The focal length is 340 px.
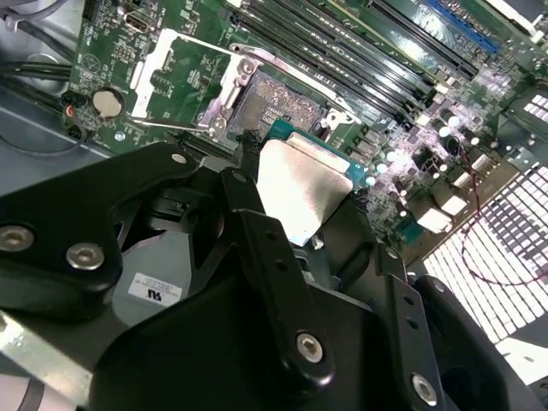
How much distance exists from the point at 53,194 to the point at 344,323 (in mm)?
71

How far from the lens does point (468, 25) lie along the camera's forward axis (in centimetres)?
20.1

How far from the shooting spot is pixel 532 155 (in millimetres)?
234

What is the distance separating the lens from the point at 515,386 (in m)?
0.08

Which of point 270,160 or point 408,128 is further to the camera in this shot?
point 408,128

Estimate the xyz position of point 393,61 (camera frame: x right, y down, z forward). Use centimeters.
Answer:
(8.1, -9.6, 22.7)

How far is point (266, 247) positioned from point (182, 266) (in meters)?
0.16

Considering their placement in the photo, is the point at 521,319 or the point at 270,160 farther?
the point at 521,319

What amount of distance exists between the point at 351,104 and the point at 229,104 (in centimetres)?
8.8

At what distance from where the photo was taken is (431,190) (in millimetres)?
283

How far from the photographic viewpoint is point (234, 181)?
0.10m

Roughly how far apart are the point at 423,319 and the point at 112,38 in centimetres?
24.6

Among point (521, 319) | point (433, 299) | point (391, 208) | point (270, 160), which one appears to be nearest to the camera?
point (433, 299)

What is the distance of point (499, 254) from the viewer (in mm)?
226

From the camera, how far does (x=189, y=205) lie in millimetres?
103

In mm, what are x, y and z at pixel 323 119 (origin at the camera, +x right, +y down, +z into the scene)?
(38, -62, 252)

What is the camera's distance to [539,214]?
0.21m

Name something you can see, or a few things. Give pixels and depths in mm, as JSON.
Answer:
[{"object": "chip", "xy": [301, 193], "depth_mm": 149}]
